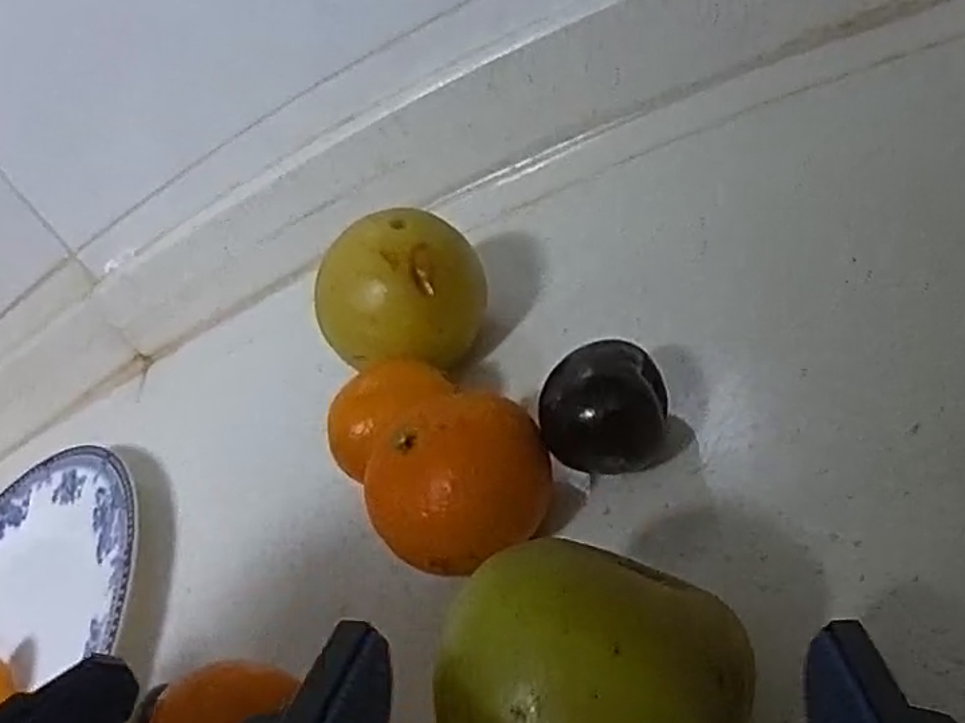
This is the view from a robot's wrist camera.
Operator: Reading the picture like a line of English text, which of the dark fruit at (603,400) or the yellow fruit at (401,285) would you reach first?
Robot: the yellow fruit
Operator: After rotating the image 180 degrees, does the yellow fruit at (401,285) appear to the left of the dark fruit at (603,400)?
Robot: no
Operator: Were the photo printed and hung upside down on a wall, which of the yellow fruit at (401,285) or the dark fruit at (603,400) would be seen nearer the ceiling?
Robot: the dark fruit
